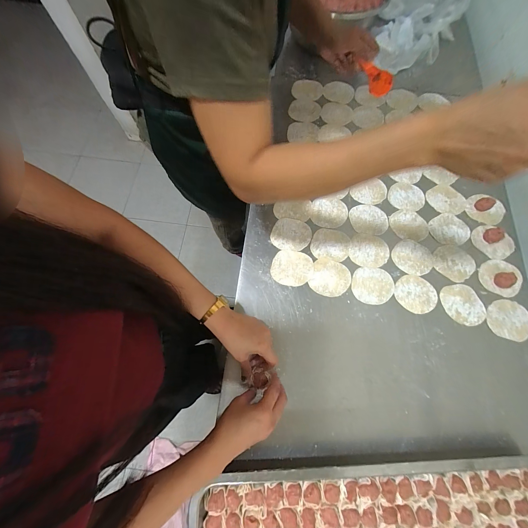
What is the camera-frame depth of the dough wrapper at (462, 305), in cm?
48.3
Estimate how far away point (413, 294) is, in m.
0.483
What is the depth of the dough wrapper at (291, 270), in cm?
49.9
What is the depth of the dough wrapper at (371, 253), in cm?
51.8
